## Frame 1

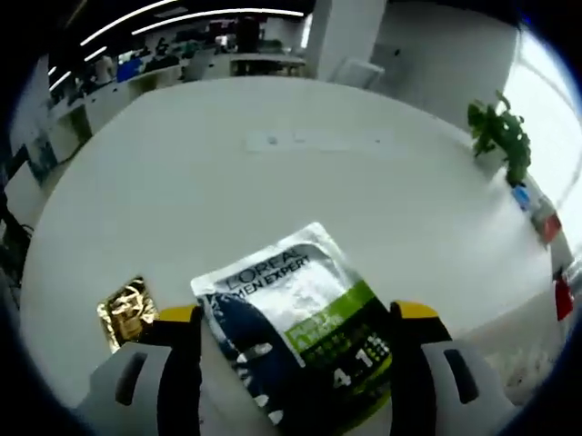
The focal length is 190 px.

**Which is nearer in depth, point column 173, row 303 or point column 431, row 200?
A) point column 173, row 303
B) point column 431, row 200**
A

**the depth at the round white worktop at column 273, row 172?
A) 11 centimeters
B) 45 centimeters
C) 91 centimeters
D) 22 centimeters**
D

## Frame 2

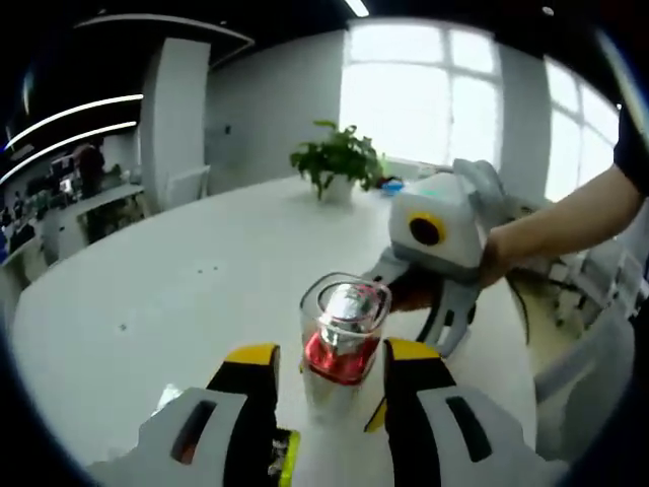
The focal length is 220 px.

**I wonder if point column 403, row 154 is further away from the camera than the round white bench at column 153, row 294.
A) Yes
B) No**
A

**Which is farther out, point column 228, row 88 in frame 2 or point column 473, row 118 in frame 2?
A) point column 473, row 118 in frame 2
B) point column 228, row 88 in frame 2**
B

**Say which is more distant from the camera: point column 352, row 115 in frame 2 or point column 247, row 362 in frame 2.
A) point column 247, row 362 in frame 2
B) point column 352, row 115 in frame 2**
B

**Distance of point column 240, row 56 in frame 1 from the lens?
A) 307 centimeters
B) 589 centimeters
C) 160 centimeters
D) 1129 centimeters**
C

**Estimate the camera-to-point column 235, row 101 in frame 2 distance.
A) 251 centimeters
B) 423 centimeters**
A

